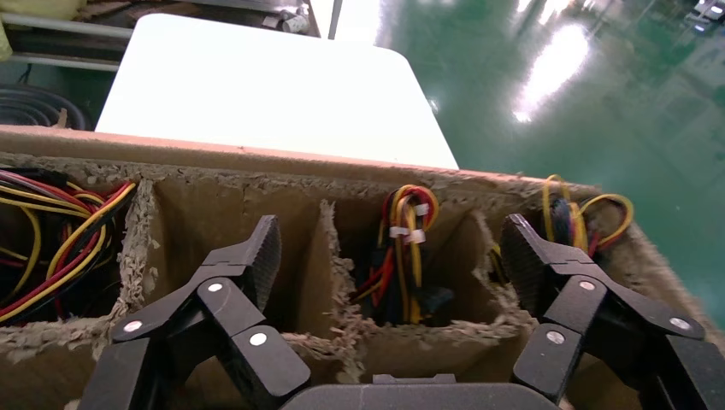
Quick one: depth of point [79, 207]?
17.1 cm.
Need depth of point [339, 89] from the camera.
68.4 cm.
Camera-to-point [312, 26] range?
149.1 cm.
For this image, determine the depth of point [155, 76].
58.5 cm.
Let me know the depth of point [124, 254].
16.3 cm.
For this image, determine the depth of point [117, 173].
18.6 cm.
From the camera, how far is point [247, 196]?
21.0 cm.
